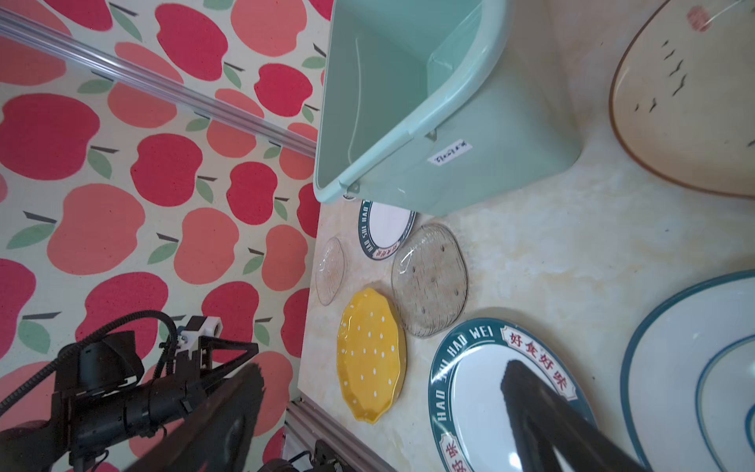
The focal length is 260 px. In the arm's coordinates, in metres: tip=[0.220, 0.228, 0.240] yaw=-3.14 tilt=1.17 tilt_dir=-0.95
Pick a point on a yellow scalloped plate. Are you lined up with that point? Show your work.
Yellow scalloped plate: pixel (371, 359)
Spot straight below the gripper: (602, 353)
Error right in the picture ≈ -0.336 m
Error up in the picture ≈ -0.019 m
Picture right, in the arm's axes = (cos(yaw), sin(yaw)) = (cos(-3.14), sin(-3.14)) = (-1.000, -0.002)
Picture up, in the arm's axes = (-sin(yaw), cos(yaw)) = (0.002, -1.000)
Move = error right × picture right + error up × picture up = -0.336 × (-1.000, -0.002) + (-0.019) × (0.002, -1.000) = (0.336, 0.020) m
New position = tip + move = (0.220, 0.228) + (0.336, 0.020) = (0.556, 0.248) m
Distance to move = √(0.336² + 0.020²) = 0.337 m
Lined up (within 0.02 m)? 0.337 ≥ 0.02, so no
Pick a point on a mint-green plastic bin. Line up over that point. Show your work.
Mint-green plastic bin: pixel (491, 123)
Spot straight below the gripper: (602, 353)
Error right in the picture ≈ 0.008 m (measured in the arm's xy plane; from this camera angle, the point appears left of the landing spot)
Error up in the picture ≈ 0.155 m
Picture right, in the arm's axes = (cos(yaw), sin(yaw)) = (cos(-3.14), sin(-3.14)) = (-1.000, -0.002)
Picture up, in the arm's axes = (-sin(yaw), cos(yaw)) = (0.002, -1.000)
Move = error right × picture right + error up × picture up = 0.008 × (-1.000, -0.002) + 0.155 × (0.002, -1.000) = (-0.008, -0.155) m
New position = tip + move = (0.220, 0.228) + (-0.008, -0.155) = (0.212, 0.073) m
Distance to move = √((-0.008)² + (-0.155)²) = 0.155 m
Lined up already (within 0.02 m)? 0.155 ≥ 0.02, so no
